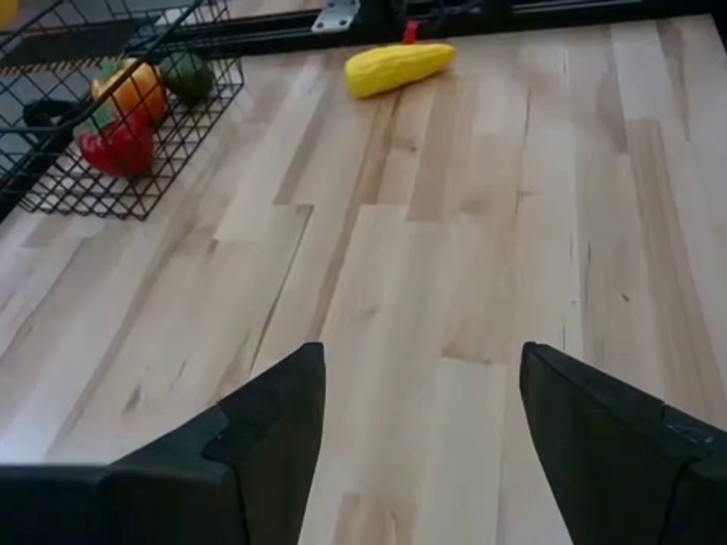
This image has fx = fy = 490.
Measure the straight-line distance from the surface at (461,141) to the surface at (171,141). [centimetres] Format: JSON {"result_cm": 32.9}
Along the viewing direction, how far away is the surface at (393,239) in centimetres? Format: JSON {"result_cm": 40.0}
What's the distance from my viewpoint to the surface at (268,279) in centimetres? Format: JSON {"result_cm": 40.3}
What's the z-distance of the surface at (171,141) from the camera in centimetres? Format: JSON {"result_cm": 56.6}
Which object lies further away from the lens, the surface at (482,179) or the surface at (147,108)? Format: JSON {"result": "surface at (147,108)"}
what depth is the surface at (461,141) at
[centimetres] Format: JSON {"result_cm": 45.9}
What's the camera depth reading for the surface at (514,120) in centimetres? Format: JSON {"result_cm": 46.1}
